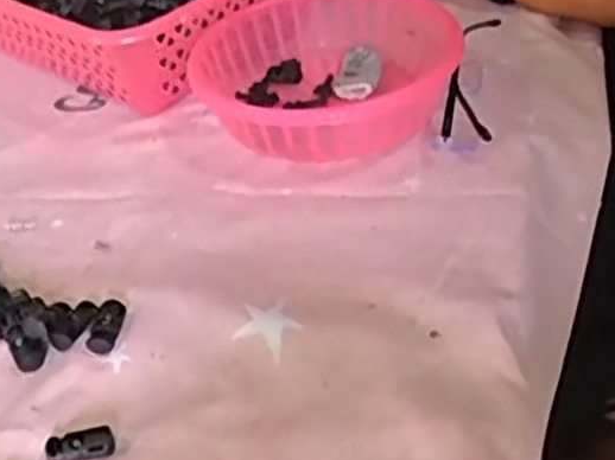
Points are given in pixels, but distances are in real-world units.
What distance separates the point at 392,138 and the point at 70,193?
0.197 metres

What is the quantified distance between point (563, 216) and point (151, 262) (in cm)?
22.9

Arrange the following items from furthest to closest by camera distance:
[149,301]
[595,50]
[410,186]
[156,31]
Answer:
[595,50] → [156,31] → [410,186] → [149,301]

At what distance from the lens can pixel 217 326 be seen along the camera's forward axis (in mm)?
444

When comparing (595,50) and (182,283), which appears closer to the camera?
(182,283)

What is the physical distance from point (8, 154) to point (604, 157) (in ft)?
1.243

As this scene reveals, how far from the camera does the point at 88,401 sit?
41.8 centimetres

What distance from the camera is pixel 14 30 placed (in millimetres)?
655

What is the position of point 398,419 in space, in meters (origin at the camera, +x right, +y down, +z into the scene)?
(0.037, 0.077, 0.384)

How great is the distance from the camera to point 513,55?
614 millimetres

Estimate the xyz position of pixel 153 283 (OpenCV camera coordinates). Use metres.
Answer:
(-0.078, 0.027, 0.468)

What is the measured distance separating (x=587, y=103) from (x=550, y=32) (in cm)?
7.8

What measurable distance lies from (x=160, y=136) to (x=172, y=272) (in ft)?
0.474

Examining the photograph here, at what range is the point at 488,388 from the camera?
0.393m

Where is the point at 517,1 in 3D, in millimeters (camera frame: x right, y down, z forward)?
(157, -171, 670)

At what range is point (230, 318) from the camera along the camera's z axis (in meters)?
0.447

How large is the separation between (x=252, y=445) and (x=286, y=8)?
346 millimetres

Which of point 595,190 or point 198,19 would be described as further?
point 198,19

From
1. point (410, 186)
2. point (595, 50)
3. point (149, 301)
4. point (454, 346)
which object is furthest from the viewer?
point (595, 50)

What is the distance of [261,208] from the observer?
0.516 meters

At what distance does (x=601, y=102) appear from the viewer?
0.598 meters

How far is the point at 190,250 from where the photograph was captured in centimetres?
48.9
